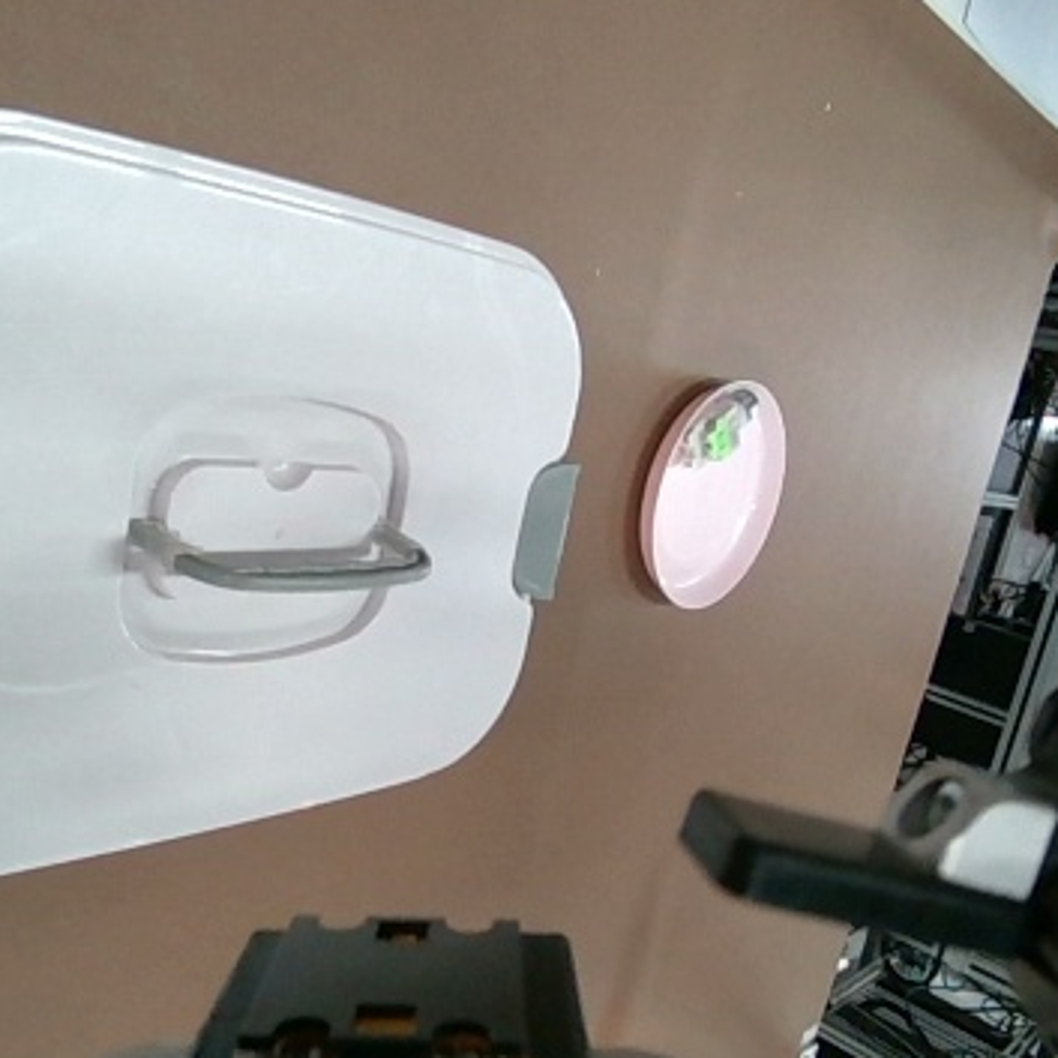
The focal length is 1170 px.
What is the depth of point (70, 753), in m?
0.385
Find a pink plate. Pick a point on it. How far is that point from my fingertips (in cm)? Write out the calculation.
Where the fingertips would meet: at (404, 1039), depth ≈ 16.4 cm
Pink plate: at (711, 499), depth ≈ 90.6 cm
Forward = object depth - fingertip depth = 90.6 - 16.4 = 74.2 cm
Right of the fingertips ≈ 19.3 cm
Down from the fingertips ≈ -14.1 cm
Total distance = √(forward² + right² + down²) = √(74.2² + 19.3² + (-14.1)²) = 78.0 cm
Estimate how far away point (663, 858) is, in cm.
106.3
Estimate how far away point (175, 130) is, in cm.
51.0
